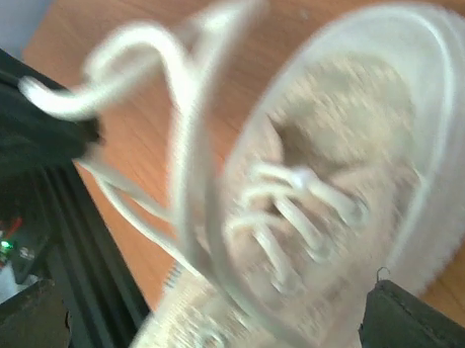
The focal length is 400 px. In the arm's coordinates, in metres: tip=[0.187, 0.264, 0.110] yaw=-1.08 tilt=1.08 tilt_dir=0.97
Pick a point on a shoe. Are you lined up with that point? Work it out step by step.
Shoe: at (378, 86)
Where the gripper would land if it went straight down: (305, 314)
Offset right in the image: about 0.033 m
Offset up in the image: about 0.077 m
Image right, in the arm's axes = (cos(yaw), sin(yaw)) = (cos(-1.08), sin(-1.08)) = (0.471, -0.882)
Image up, in the arm's axes = (-sin(yaw), cos(yaw)) = (0.882, 0.471)
Move = offset right * image right + offset up * image up = 0.033 * (0.471, -0.882) + 0.077 * (0.882, 0.471) = (0.083, 0.007) m
Goal = tip + move = (0.187, 0.264) + (0.083, 0.007) = (0.270, 0.271) m
Distance to move = sqrt(0.083^2 + 0.007^2) = 0.083 m
Lined up (within 0.02 m)? 0.083 >= 0.02, so no
